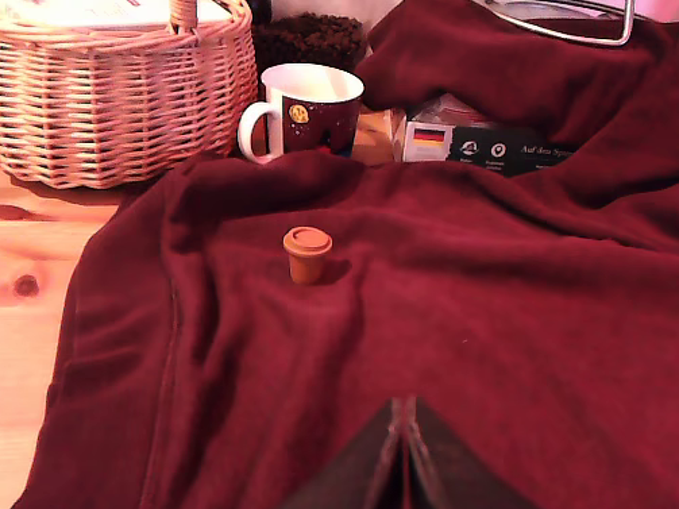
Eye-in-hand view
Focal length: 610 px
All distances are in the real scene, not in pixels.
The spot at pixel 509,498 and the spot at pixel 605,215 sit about 40.5 cm from each other.
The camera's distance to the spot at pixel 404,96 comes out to 52.0 cm.
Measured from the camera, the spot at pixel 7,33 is 40.2 cm away.
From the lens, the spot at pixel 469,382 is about 32.1 cm away.
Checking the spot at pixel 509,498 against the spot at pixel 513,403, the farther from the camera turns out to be the spot at pixel 513,403.
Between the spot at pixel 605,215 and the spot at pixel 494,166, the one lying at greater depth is the spot at pixel 494,166.
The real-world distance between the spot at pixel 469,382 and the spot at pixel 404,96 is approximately 28.4 cm.
